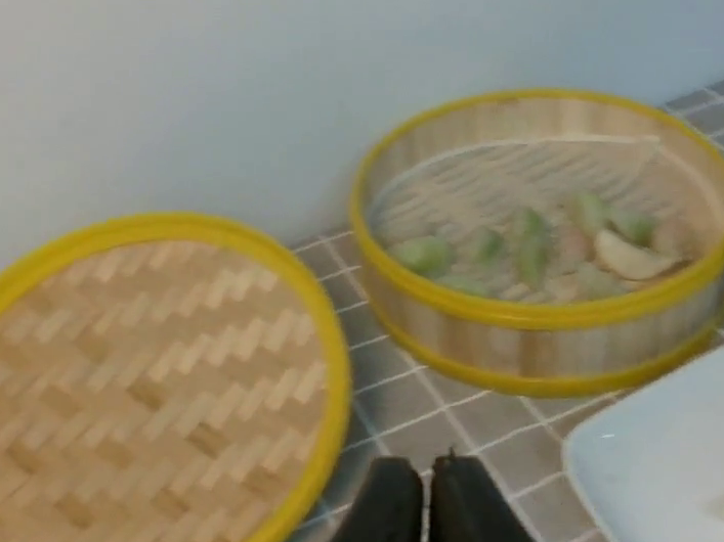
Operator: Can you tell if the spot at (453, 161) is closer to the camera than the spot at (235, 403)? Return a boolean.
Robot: False
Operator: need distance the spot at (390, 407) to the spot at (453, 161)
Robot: I'd say 8.6 inches.
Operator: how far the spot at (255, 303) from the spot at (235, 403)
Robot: About 2.6 inches, straight-line.
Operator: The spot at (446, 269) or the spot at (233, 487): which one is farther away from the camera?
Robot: The spot at (446, 269) sits farther back.
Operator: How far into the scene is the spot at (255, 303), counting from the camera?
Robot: Roughly 22.6 inches.
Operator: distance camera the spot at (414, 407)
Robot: 22.2 inches.
